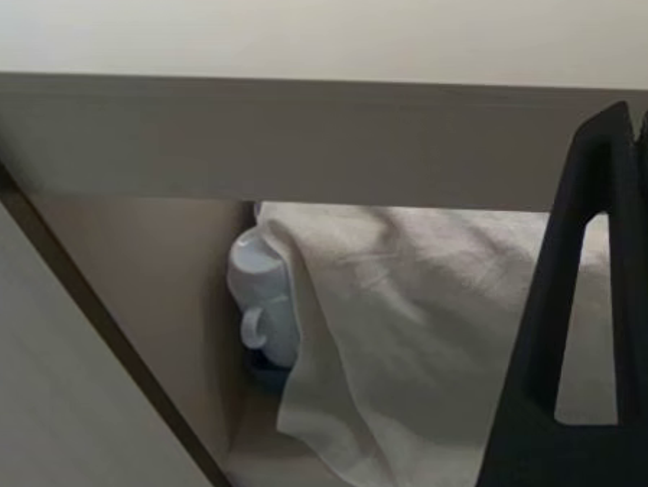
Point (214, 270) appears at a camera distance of 82.9 centimeters.
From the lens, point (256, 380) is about 92.3 centimeters away.
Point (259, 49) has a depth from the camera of 48.6 centimeters.
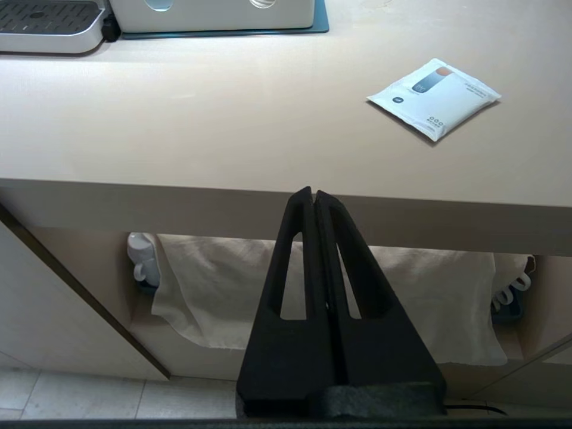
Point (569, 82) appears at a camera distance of 47.2 centimeters.
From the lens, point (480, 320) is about 72.2 centimeters away.
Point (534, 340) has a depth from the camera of 73.2 centimeters.
